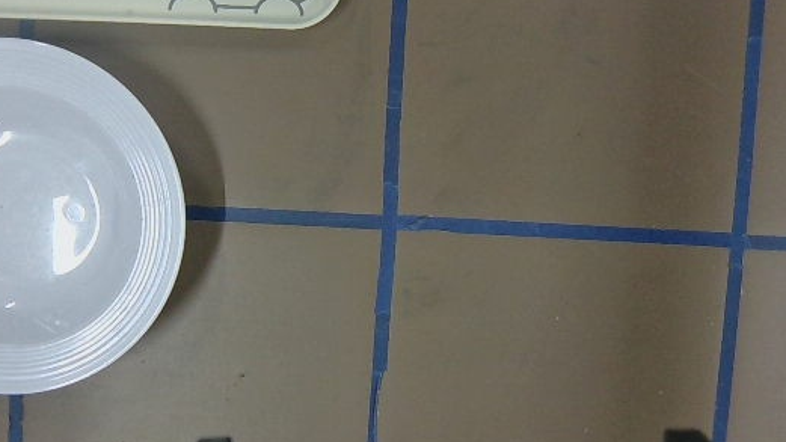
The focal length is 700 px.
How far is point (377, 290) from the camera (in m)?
0.475
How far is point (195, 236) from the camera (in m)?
0.470
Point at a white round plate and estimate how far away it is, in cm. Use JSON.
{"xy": [46, 199], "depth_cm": 46.1}
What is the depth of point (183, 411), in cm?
47.8
